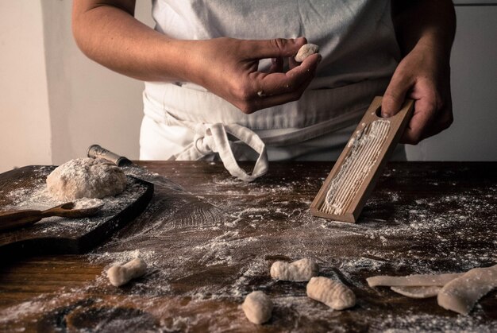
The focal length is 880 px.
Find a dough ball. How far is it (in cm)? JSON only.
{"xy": [86, 180], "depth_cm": 117.5}
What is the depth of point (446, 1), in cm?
149.2
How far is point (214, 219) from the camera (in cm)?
114.7
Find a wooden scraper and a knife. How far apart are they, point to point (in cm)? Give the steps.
Wooden scraper: at (361, 163), depth ≈ 117.8 cm
Knife: at (132, 168), depth ≈ 133.3 cm
Offset in the image plane ≈ 32.7 cm
Depth offset = 133.3 - 117.8 = 15.5 cm
Distance = sqrt(offset in the image plane^2 + depth offset^2) = sqrt(32.7^2 + 15.5^2) = 36.2 cm
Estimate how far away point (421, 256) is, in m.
1.032
